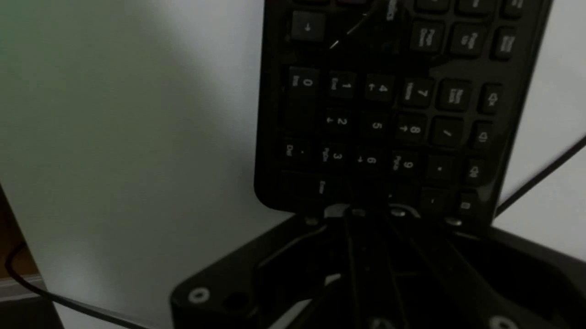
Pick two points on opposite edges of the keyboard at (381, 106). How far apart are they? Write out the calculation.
Physical size ≈ 13.5 cm
Edge pixels: (260, 99), (520, 115)
Size in the image = √((520 − 260)² + (115 − 99)²) = 260 px
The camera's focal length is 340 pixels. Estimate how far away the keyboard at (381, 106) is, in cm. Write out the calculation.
Distance from the camera = focal length × physical size / size in the image = 340 × 13.5 / 260 = 17.7 cm
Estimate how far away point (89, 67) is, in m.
0.193
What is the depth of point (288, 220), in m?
0.122
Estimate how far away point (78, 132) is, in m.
0.204
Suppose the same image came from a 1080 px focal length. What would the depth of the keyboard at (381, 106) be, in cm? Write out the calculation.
Distance from the camera = focal length × physical size / size in the image = 1080 × 13.5 / 260 = 56.1 cm
